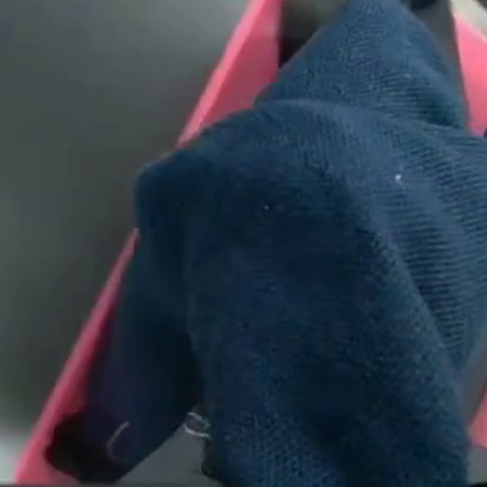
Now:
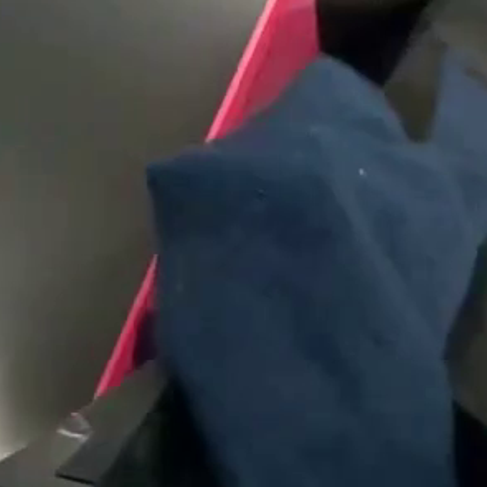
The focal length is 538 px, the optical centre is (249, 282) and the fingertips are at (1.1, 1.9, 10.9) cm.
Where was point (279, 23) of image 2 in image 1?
[249, 43]
